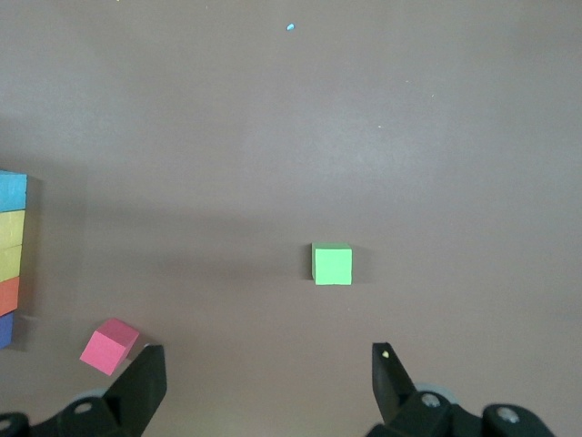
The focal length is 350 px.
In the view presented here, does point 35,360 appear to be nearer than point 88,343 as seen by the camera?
No

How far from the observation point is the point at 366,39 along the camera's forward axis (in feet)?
1.91

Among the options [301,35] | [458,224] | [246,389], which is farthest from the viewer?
[246,389]

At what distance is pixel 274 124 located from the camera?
0.60 m

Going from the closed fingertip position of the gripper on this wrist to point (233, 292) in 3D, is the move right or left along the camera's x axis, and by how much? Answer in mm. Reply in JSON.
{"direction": "left", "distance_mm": 98}

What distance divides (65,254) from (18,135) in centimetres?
22.0

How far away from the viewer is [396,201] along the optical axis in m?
0.61

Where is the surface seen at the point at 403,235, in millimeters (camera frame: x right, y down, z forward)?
(195, 27, 623)

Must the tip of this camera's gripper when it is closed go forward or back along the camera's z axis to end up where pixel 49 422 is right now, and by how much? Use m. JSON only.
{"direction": "back", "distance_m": 0.059}

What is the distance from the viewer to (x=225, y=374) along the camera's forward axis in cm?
65.8

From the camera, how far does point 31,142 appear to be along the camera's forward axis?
1.986ft

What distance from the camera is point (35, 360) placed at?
2.152 ft

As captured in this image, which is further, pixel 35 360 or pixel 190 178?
pixel 35 360

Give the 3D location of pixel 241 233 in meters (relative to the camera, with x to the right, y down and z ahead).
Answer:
(-0.092, 0.024, 0.624)

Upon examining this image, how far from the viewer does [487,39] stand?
581 mm

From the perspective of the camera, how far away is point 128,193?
61.6 cm

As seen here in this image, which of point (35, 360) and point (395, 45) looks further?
point (35, 360)

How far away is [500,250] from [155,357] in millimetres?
646

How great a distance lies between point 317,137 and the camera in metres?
0.60

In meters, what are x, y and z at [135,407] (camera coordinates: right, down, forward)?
(-0.054, 0.064, 0.120)

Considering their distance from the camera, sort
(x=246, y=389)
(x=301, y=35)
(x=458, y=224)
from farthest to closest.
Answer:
1. (x=246, y=389)
2. (x=458, y=224)
3. (x=301, y=35)

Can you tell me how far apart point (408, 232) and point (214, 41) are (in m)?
0.47

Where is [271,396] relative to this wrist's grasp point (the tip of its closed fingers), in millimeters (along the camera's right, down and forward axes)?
(-30, 274, 498)

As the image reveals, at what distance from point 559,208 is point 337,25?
0.50m

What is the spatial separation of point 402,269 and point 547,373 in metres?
0.34

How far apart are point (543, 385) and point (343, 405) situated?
37.7 centimetres

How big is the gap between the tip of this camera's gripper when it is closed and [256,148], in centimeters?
48.0
